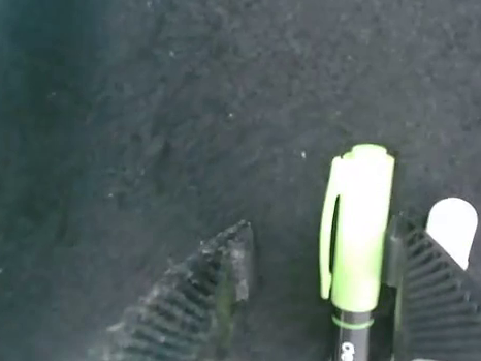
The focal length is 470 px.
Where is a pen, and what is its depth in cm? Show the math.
Pixel: (362, 174)
Edges: (321, 283), (379, 290)
Size in pixels = √((379 - 321)² + (290 - 283)²) = 58 px
Actual size ≈ 1.5 cm
Depth = focal length · actual size / size in pixels = 470 · 1.5 / 58 = 12.2 cm
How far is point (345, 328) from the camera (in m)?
0.12
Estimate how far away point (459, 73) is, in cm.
11.6
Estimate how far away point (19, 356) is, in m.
0.13
